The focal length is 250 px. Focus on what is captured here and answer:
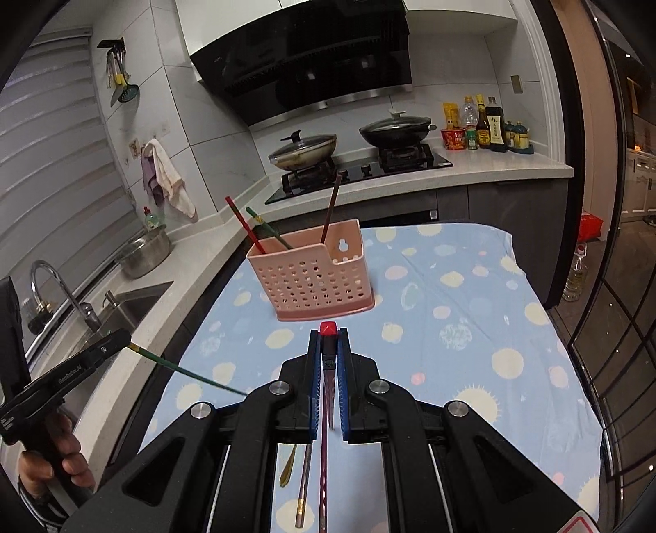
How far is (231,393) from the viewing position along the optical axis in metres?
0.356

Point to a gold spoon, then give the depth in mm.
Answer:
(287, 468), 241 mm

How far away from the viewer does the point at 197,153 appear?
81.3cm

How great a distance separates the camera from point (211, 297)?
0.650 meters

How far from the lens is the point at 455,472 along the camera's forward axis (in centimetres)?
4.4

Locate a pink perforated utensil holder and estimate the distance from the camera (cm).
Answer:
(312, 275), 40.0 cm

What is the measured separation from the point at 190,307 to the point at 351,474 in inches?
20.58

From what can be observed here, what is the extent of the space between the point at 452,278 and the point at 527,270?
804mm

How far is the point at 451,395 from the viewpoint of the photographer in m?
0.266

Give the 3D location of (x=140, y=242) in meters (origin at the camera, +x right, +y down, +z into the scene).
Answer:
(-0.828, -0.146, 0.878)

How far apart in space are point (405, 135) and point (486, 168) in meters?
0.337

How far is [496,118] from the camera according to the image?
779 mm

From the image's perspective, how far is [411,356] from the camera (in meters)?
0.333

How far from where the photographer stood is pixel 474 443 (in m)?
0.047

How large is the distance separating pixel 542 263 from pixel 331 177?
3.436 ft

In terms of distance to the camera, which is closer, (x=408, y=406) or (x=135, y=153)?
(x=408, y=406)

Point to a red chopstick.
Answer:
(328, 328)

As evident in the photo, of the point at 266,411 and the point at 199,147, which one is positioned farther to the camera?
the point at 199,147

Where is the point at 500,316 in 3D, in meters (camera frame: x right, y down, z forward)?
(0.269, 0.064, 0.332)
